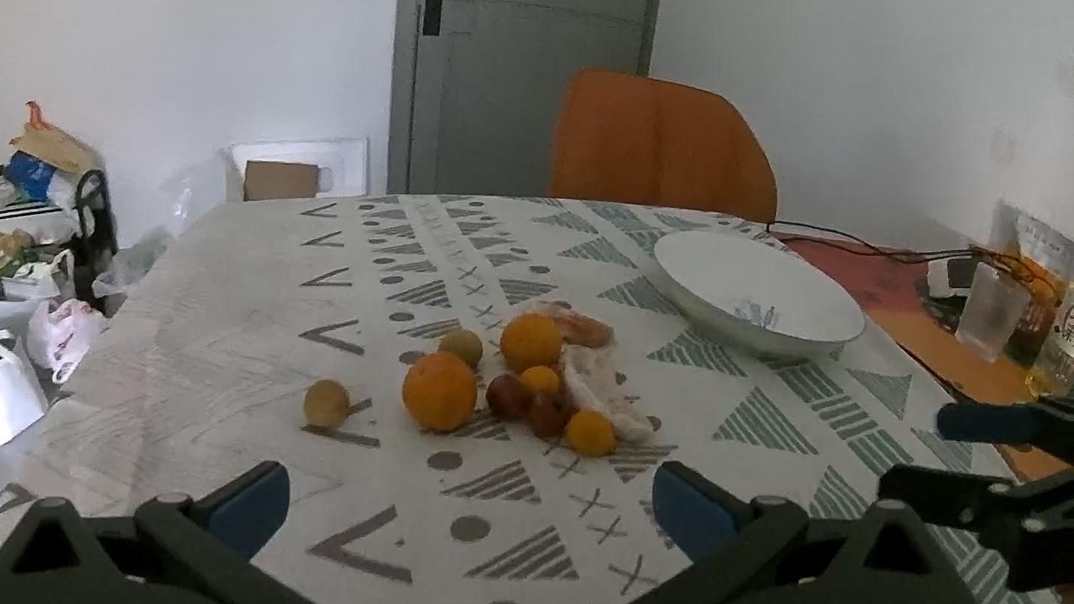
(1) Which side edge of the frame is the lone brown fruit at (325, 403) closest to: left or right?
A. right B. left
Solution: B
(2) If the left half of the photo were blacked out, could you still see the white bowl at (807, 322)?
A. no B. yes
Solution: B
